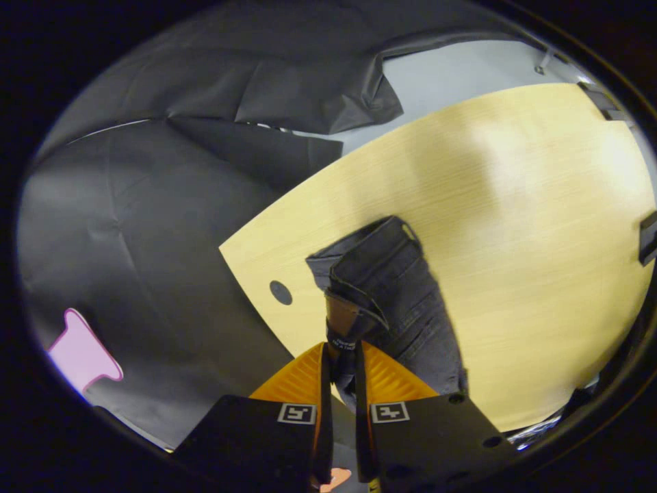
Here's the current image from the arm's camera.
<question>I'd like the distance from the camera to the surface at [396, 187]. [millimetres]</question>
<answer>roughly 225 millimetres</answer>
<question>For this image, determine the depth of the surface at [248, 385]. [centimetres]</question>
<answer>roughly 44.7 centimetres</answer>
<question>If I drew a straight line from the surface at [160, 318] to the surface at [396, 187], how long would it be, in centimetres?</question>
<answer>roughly 55.0 centimetres</answer>
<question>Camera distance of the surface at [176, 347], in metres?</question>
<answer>roughly 0.367 metres</answer>
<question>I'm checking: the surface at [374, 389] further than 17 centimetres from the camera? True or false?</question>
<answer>false</answer>
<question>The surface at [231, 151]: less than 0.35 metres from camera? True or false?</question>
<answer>false</answer>
